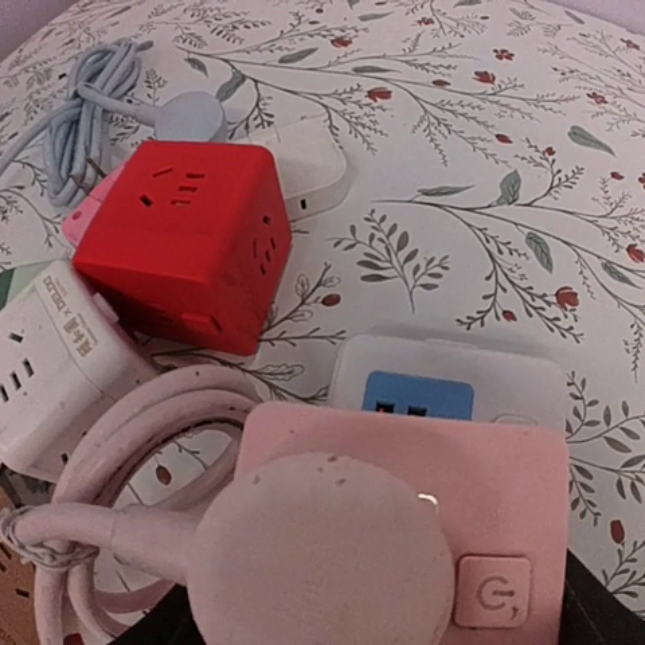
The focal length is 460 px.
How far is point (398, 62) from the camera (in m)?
0.274
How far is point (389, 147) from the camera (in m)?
0.234
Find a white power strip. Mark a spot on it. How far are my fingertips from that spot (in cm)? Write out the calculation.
Where the fingertips would meet: pixel (380, 556), depth: about 9.3 cm
White power strip: pixel (434, 362), depth: about 17.9 cm
Ahead = object depth - fingertip depth = 17.9 - 9.3 = 8.6 cm
Right of the fingertips: about 2.2 cm
Down from the fingertips: about -3.6 cm
Distance = sqrt(ahead^2 + right^2 + down^2) = sqrt(8.6^2 + 2.2^2 + (-3.6)^2) = 9.6 cm
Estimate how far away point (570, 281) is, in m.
0.197
